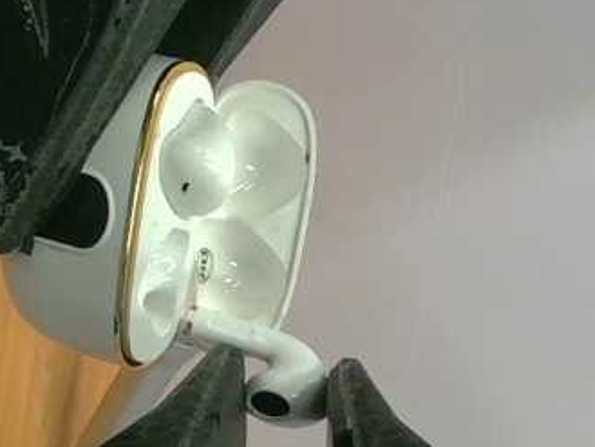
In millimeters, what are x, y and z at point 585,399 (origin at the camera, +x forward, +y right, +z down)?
(577, 219, 134)

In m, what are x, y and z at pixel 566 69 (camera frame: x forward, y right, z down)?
(0.624, 0.216, -0.122)

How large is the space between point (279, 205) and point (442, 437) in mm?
511

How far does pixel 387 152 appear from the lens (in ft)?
2.205

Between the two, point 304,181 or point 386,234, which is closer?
point 304,181

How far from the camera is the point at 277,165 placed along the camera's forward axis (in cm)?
14.6

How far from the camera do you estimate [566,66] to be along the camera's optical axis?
624mm

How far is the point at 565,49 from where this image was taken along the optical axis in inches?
24.70

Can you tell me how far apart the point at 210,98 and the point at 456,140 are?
0.537 meters

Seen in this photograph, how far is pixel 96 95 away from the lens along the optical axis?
11.5 cm

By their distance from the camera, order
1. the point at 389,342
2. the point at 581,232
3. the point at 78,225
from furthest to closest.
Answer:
the point at 389,342
the point at 581,232
the point at 78,225

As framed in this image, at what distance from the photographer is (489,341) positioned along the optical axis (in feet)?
2.006

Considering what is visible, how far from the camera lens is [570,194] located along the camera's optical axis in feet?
1.990

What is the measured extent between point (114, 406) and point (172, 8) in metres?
0.462

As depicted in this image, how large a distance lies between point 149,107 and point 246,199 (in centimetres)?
3.1

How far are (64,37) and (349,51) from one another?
60.6 centimetres

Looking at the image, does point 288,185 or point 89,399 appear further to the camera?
point 89,399

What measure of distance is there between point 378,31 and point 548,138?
0.179 metres

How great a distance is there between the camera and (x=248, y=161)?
0.146 m

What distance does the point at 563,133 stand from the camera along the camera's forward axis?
617mm

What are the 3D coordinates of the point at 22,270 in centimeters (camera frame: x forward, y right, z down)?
(13.2, -4.7, 0.8)

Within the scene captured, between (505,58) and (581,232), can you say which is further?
(505,58)

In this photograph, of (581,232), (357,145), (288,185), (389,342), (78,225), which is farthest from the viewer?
(357,145)
